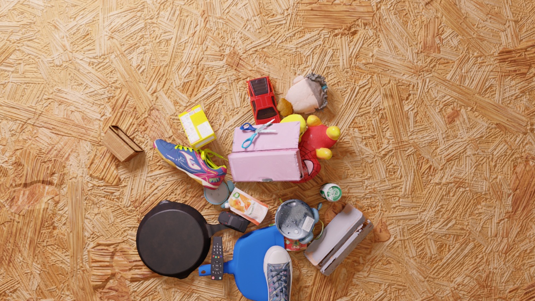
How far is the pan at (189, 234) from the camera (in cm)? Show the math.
Edges: (137, 230), (245, 230)
Real span ~ 32.9 cm
Span in the image = 245 - 137 = 108 px
Focal length ~ 380 px
Depth = focal length * real span / span in the image = 380 * 32.9 / 108 = 115.8 cm
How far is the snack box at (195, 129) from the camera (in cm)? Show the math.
Edges: (188, 110), (205, 144)
Real span ~ 11.5 cm
Span in the image = sqrt((205 - 188)**2 + (144 - 110)**2) = 38 px
Depth = focal length * real span / span in the image = 380 * 11.5 / 38 = 115.0 cm
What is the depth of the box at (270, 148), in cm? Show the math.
Edges: (228, 156), (300, 156)
Real span ~ 21.1 cm
Span in the image = 300 - 228 = 72 px
Depth = focal length * real span / span in the image = 380 * 21.1 / 72 = 111.4 cm
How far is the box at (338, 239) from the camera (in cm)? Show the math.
Edges: (362, 213), (313, 265)
Real span ~ 21.8 cm
Span in the image = sqrt((362 - 313)**2 + (265 - 213)**2) = 71 px
Depth = focal length * real span / span in the image = 380 * 21.8 / 71 = 116.7 cm
